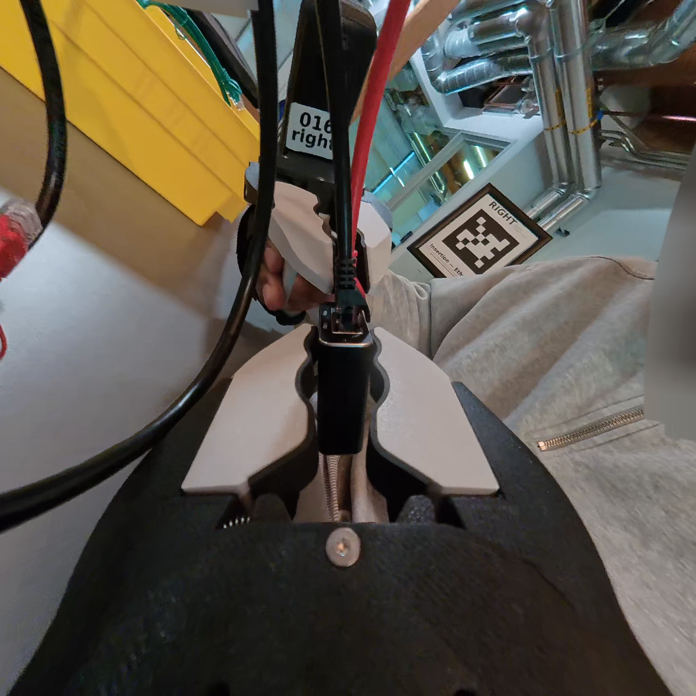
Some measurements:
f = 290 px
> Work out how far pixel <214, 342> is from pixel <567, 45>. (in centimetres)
290.7 cm
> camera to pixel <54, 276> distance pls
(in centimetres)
14.0 cm
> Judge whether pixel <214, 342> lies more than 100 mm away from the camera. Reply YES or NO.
YES
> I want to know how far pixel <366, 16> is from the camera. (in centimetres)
16.2 cm
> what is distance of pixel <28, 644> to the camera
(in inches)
2.8 in
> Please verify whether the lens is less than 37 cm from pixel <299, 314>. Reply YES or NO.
YES
